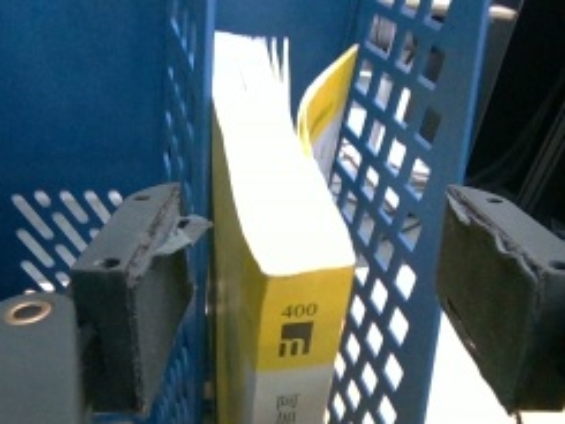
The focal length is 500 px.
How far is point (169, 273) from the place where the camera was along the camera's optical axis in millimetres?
87

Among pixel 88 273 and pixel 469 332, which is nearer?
pixel 88 273

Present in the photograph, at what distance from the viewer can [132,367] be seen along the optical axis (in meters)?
0.08

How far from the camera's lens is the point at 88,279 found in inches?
2.91

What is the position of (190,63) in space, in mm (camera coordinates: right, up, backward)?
(-28, 44, -151)

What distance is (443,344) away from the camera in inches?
15.39

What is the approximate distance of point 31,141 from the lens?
0.21 metres

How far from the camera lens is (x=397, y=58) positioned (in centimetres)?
19.3

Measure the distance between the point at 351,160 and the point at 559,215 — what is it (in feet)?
5.12

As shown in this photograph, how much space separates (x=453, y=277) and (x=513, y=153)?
5.804 ft

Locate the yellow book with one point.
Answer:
[282, 300]

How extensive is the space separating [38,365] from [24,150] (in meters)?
0.18

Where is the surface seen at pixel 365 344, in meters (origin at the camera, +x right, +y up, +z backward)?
(0.037, -0.059, -0.220)

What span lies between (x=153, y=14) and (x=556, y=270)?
0.18 meters

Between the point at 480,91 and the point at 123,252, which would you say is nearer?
the point at 123,252

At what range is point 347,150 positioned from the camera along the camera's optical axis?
234 millimetres

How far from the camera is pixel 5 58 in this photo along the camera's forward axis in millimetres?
196

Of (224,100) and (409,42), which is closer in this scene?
(224,100)
